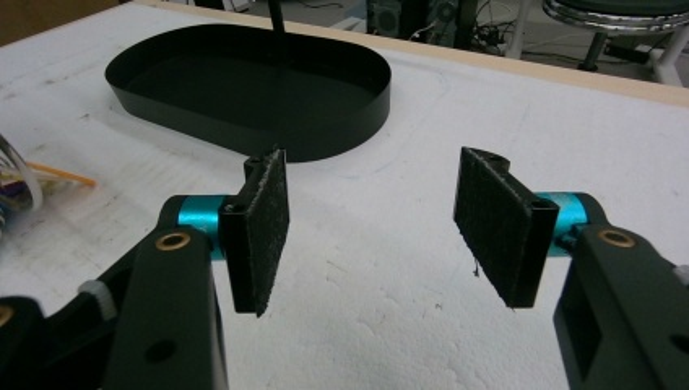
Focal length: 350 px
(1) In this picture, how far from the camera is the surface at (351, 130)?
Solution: 26.2 centimetres.
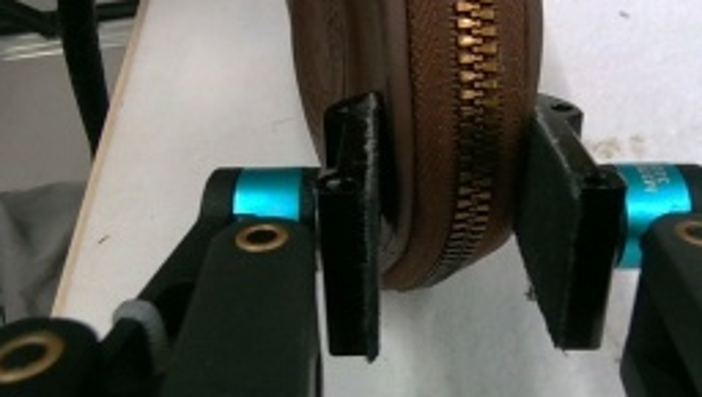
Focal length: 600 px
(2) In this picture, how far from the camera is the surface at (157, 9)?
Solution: 25.7 centimetres.
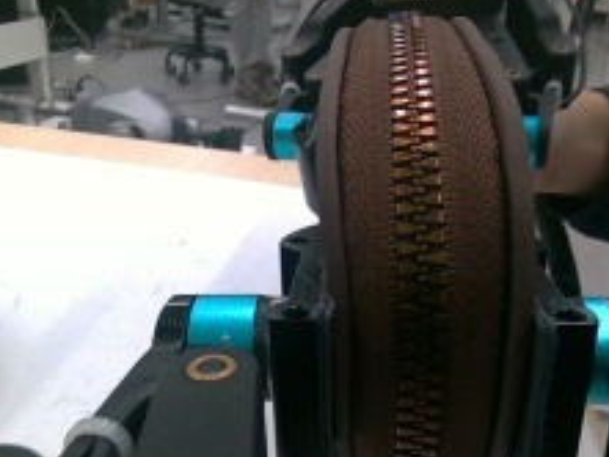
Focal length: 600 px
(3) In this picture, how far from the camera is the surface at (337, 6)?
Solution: 22.8 centimetres.
